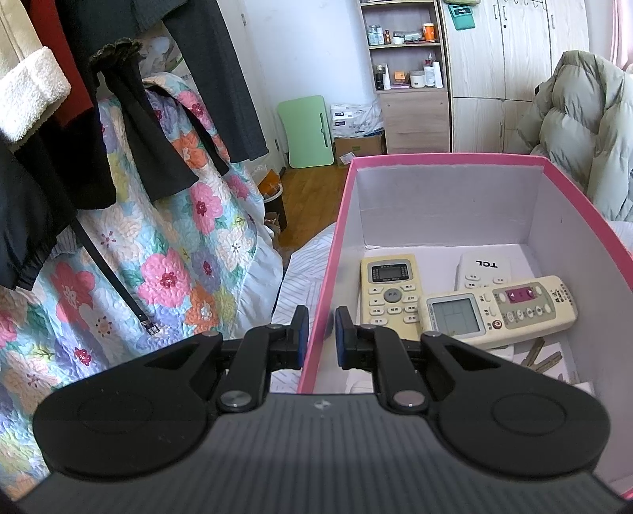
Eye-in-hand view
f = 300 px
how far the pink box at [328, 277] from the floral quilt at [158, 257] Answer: 62.0 centimeters
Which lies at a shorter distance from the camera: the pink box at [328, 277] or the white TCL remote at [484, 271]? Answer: the pink box
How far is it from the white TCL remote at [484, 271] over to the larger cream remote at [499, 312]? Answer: 6.4 centimeters
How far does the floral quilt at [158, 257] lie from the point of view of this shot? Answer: 63.5 centimeters
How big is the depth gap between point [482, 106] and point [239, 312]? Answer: 54.6 centimeters
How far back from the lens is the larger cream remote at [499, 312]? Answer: 19.1 centimeters
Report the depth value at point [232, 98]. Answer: 74.1 centimeters
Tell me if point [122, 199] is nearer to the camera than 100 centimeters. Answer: yes
